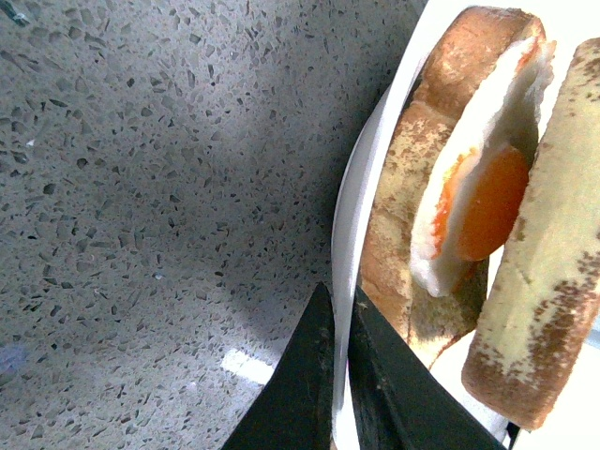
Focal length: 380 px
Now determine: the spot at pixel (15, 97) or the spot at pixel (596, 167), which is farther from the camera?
spot at pixel (596, 167)
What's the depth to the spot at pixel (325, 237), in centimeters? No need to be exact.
14
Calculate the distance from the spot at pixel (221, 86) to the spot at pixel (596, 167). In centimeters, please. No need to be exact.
9
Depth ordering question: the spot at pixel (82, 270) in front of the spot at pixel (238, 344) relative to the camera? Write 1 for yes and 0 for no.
1
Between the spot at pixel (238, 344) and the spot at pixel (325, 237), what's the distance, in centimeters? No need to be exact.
5
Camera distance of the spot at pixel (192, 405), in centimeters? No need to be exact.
12
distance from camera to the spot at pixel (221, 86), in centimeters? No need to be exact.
9
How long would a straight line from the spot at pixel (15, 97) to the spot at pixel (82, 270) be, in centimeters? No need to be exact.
4
